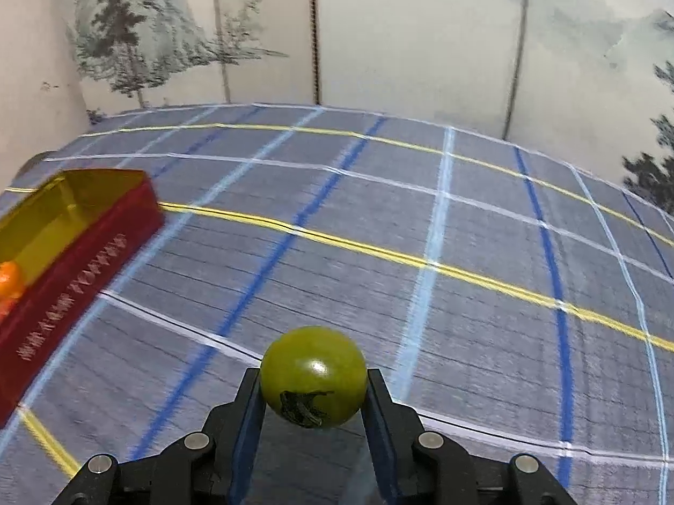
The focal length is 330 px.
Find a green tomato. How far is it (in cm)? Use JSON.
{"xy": [313, 376], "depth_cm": 9.8}
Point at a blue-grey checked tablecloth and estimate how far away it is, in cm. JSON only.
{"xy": [422, 252], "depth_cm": 22.9}
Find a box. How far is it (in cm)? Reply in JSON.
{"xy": [62, 273], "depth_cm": 17.6}
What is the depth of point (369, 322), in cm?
18.9
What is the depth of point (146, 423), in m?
0.15
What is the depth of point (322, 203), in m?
0.27
